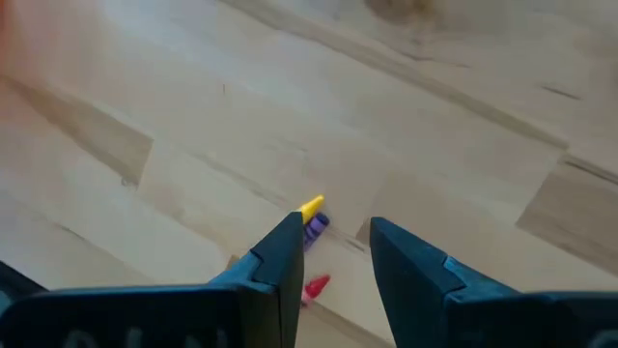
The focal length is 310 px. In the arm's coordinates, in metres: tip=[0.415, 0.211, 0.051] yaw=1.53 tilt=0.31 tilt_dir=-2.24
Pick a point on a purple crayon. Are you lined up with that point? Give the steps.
Purple crayon: at (316, 226)
Where the gripper would land: (361, 192)
Error right in the picture ≈ -0.021 m
Error up in the picture ≈ -0.017 m
Picture right, in the arm's axes = (cos(yaw), sin(yaw)) = (cos(1.53), sin(1.53)) = (0.041, 0.999)
Picture up, in the arm's axes = (-sin(yaw), cos(yaw)) = (-0.999, 0.041)
Move = error right × picture right + error up × picture up = -0.021 × (0.041, 0.999) + (-0.017) × (-0.999, 0.041) = (0.016, -0.022) m
Goal = tip + move = (0.415, 0.211) + (0.016, -0.022) = (0.431, 0.189) m
Length of the move = √(0.016² + (-0.022)²) = 0.027 m
Lined up (within 0.02 m)? 0.027 ≥ 0.02, so no
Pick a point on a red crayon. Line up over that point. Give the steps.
Red crayon: at (312, 290)
Where the gripper would land: (361, 192)
Error right in the picture ≈ -0.024 m
Error up in the picture ≈ -0.056 m
Picture right, in the arm's axes = (cos(yaw), sin(yaw)) = (cos(1.53), sin(1.53)) = (0.041, 0.999)
Picture up, in the arm's axes = (-sin(yaw), cos(yaw)) = (-0.999, 0.041)
Move = error right × picture right + error up × picture up = -0.024 × (0.041, 0.999) + (-0.056) × (-0.999, 0.041) = (0.055, -0.026) m
Goal = tip + move = (0.415, 0.211) + (0.055, -0.026) = (0.470, 0.185) m
Length of the move = √(0.055² + (-0.026)²) = 0.061 m
Lined up before the move (within 0.02 m)? 0.061 ≥ 0.02, so no
